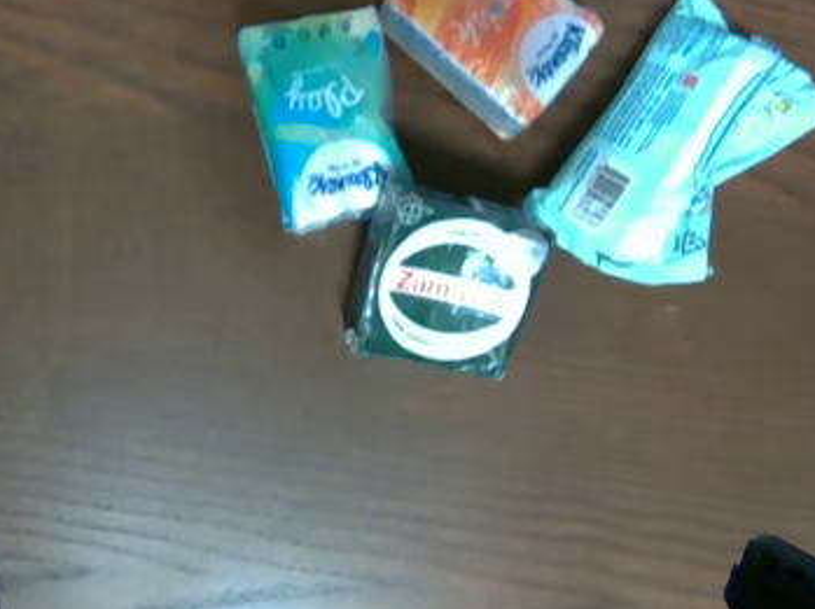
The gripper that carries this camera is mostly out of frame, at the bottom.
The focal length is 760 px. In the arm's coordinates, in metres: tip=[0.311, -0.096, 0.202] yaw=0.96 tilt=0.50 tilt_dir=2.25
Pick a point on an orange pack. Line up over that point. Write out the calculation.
Orange pack: pixel (479, 19)
Spot straight below the gripper: (276, 408)
Gap right in the picture ≈ 0.072 m
Gap up in the picture ≈ 0.149 m
Picture right, in the arm's axes = (cos(yaw), sin(yaw)) = (cos(0.96), sin(0.96)) = (0.574, 0.819)
Picture up, in the arm's axes = (-sin(yaw), cos(yaw)) = (-0.819, 0.574)
Move = gap right * picture right + gap up * picture up = 0.072 * (0.574, 0.819) + 0.149 * (-0.819, 0.574) = (-0.081, 0.144) m
Target = tip + move = (0.311, -0.096) + (-0.081, 0.144) = (0.230, 0.048) m
Distance to move = sqrt((-0.081)^2 + 0.144^2) = 0.165 m
Lined up already (within 0.02 m)? 0.165 >= 0.02, so no
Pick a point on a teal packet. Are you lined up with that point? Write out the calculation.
Teal packet: pixel (718, 101)
Spot straight below the gripper: (276, 408)
Gap right in the picture ≈ 0.164 m
Gap up in the picture ≈ 0.121 m
Picture right, in the arm's axes = (cos(yaw), sin(yaw)) = (cos(0.96), sin(0.96)) = (0.574, 0.819)
Picture up, in the arm's axes = (-sin(yaw), cos(yaw)) = (-0.819, 0.574)
Move = gap right * picture right + gap up * picture up = 0.164 * (0.574, 0.819) + 0.121 * (-0.819, 0.574) = (-0.005, 0.204) m
Target = tip + move = (0.311, -0.096) + (-0.005, 0.204) = (0.306, 0.108) m
Distance to move = sqrt((-0.005)^2 + 0.204^2) = 0.204 m
Lined up (within 0.02 m)? 0.204 >= 0.02, so no
